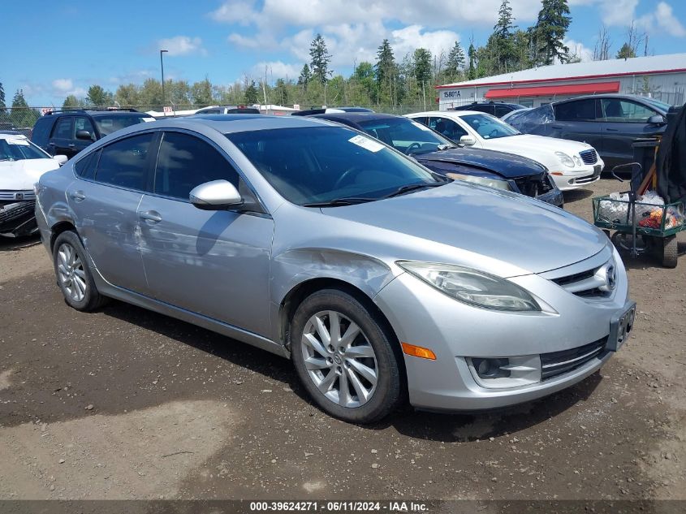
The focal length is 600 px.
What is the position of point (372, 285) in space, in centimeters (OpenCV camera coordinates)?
(15, 14, 306)

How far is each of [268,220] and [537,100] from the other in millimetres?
36615

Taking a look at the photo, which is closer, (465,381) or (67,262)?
(465,381)

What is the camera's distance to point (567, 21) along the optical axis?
66062 millimetres

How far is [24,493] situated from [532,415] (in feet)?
8.79

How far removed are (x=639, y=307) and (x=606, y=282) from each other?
6.76 feet

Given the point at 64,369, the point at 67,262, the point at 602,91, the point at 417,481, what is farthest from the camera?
the point at 602,91

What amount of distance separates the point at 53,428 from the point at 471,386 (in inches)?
95.9

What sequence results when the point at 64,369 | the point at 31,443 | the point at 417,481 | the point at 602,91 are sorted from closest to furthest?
1. the point at 417,481
2. the point at 31,443
3. the point at 64,369
4. the point at 602,91

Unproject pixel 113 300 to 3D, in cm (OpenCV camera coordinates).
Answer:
(-215, 40, 566)

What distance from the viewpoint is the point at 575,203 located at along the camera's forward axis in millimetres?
9789

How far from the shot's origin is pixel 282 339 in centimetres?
364

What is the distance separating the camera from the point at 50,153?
1259cm

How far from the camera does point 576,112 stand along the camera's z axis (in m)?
12.1

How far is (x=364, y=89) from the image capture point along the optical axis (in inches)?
2623

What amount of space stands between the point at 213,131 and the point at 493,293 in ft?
7.55

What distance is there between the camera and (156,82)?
70875 millimetres

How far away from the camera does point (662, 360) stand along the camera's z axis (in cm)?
403

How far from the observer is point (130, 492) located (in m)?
2.90

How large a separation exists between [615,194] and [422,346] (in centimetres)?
449

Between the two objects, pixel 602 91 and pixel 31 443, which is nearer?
pixel 31 443

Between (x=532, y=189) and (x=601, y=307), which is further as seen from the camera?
(x=532, y=189)

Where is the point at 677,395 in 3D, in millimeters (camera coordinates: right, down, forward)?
(1984, 819, 3584)
